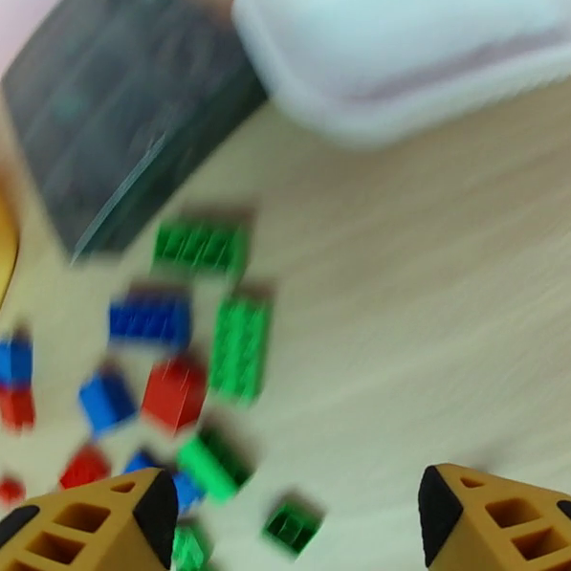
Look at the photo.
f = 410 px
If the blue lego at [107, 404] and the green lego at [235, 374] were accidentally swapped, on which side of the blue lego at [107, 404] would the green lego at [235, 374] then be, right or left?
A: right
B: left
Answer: B
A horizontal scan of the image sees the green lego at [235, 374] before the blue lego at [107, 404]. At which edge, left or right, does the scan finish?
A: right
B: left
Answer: B
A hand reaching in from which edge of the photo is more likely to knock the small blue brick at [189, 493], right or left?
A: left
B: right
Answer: A
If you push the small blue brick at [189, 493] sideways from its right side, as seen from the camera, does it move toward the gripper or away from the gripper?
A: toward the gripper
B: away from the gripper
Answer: B
